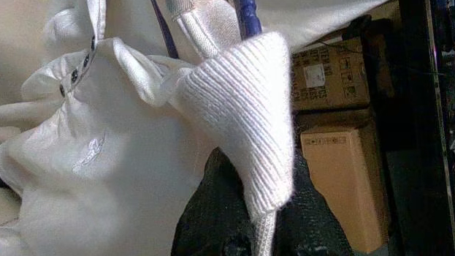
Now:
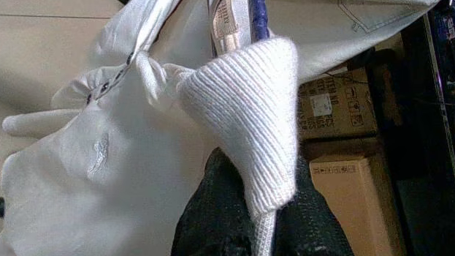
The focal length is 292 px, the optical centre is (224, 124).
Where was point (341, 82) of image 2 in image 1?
[335, 52]
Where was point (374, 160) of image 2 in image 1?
[364, 132]
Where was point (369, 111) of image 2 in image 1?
[363, 83]
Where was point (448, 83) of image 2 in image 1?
[443, 53]
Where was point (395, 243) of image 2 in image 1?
[381, 212]
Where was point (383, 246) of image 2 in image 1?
[369, 215]
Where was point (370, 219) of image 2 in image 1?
[358, 189]
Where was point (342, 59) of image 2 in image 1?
[336, 25]
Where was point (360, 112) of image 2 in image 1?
[353, 83]
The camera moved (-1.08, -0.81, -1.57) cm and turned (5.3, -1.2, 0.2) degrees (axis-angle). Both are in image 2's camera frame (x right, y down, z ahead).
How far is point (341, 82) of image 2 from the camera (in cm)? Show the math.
Match in image 1: (335, 52)
Lens distortion: small
Without the rotation = (335, 52) rotated by (-5.3, 1.2, -0.2) degrees = (340, 79)
Shift in y = 79 - 82 = -3 px, too small to triangulate
Depth ≈ 124.7 cm
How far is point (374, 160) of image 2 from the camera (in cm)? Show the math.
Match in image 1: (364, 132)
Lens distortion: small
Without the rotation = (364, 132) rotated by (-5.3, 1.2, -0.2) degrees = (373, 159)
Shift in x = 373 - 374 = -1 px, too small to triangulate
Depth ≈ 106.6 cm
